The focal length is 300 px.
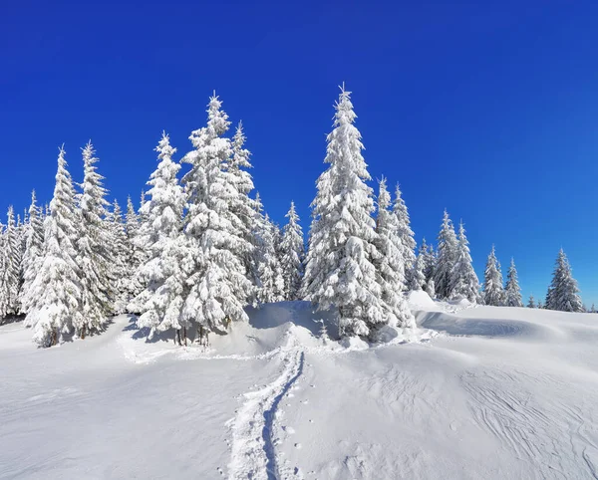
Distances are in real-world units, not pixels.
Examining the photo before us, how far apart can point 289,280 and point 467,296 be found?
2448 centimetres

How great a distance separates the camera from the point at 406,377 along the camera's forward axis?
417 inches

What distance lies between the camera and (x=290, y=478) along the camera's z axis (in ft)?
19.4

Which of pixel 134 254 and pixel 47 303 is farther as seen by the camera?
pixel 134 254

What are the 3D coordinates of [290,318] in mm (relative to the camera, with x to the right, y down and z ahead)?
(-597, 5516, 21188)

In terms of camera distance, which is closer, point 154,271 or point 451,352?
point 451,352

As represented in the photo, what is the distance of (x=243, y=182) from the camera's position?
22.5 metres

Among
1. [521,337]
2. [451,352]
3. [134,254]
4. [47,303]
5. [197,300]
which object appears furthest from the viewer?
[134,254]

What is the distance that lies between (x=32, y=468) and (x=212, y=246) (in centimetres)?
1370

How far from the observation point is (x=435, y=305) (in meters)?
25.2

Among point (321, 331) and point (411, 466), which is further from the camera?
point (321, 331)

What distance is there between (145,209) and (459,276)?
130 feet

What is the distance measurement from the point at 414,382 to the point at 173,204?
17.6m

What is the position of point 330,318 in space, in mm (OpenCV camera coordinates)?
(2186, 5447, 20922)

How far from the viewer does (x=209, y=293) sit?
59.9 feet

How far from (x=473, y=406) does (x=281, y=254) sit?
41842 mm

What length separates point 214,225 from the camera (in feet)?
63.3

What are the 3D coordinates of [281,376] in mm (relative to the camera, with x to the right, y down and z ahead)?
(-731, 5743, 12594)

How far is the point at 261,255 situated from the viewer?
77.9 feet

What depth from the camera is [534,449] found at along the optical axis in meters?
6.62

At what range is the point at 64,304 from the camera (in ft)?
74.5

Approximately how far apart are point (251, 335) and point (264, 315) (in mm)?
2535

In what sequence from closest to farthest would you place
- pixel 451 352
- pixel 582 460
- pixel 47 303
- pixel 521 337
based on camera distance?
pixel 582 460 → pixel 451 352 → pixel 521 337 → pixel 47 303
